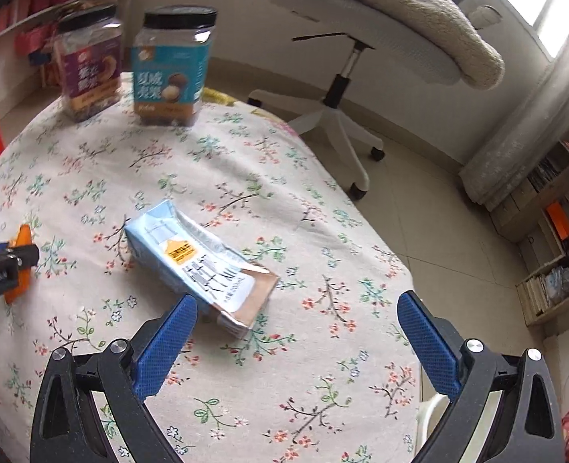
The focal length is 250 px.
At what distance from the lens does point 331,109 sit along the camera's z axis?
710 mm

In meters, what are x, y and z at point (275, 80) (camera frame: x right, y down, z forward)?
(-0.050, -0.705, 1.011)

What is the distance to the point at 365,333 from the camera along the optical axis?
208mm

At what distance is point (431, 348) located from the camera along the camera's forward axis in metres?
0.07

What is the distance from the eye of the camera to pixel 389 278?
0.26 metres

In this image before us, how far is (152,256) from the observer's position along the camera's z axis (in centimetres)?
15.7

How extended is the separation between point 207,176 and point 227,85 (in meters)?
0.92

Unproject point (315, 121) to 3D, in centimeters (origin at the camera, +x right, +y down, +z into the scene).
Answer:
(9.4, -34.7, 72.3)

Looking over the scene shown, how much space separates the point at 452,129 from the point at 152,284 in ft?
4.77

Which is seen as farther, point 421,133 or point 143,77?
point 421,133

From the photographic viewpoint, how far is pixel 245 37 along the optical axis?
0.85 metres

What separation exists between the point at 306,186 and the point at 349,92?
0.97 m

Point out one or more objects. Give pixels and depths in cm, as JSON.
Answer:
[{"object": "white office chair", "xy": [336, 91], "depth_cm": 67.9}, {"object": "carton", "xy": [194, 260], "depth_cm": 17.3}]

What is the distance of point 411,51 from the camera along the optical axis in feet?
1.15

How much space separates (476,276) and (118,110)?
1171 mm

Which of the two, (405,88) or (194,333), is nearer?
(194,333)

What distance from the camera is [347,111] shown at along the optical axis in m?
1.09

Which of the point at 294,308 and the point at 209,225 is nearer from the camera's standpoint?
the point at 294,308
